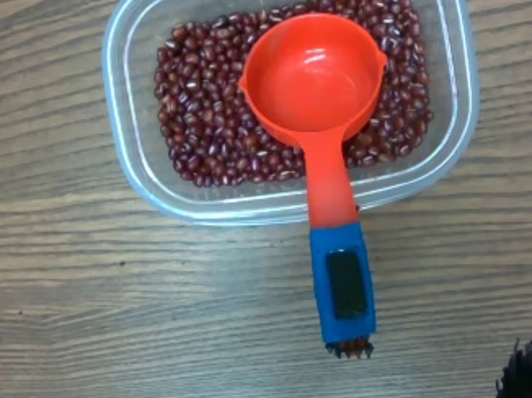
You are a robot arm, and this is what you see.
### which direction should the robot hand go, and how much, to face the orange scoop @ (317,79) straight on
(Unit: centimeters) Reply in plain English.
Move 3 cm to the right and 1 cm up to align with the orange scoop @ (317,79).

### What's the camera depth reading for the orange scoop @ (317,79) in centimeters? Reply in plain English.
Maybe 27 cm.

